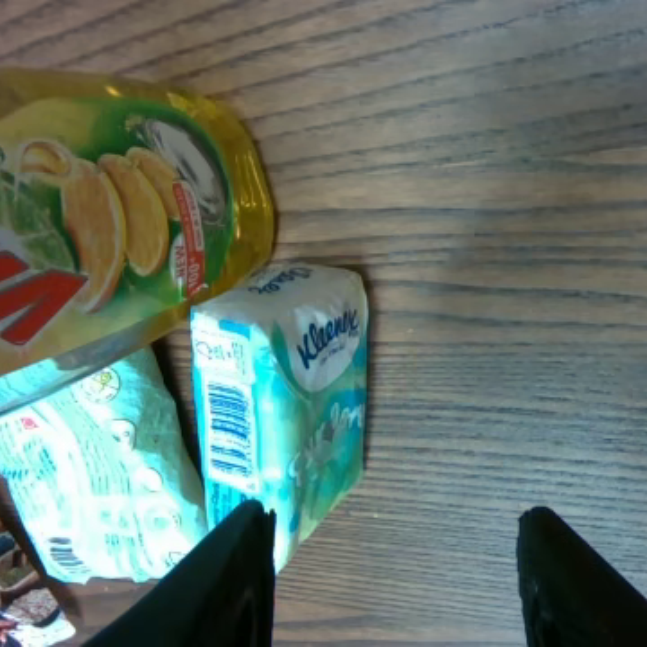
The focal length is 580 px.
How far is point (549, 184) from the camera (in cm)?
15.5
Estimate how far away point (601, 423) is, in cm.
17.3
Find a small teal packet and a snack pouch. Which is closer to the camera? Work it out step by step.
Small teal packet: pixel (283, 329), depth: about 13.6 cm
Snack pouch: pixel (96, 468), depth: about 20.5 cm
Compare the depths: 13.6 < 20.5
Answer: small teal packet
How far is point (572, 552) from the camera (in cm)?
7.5
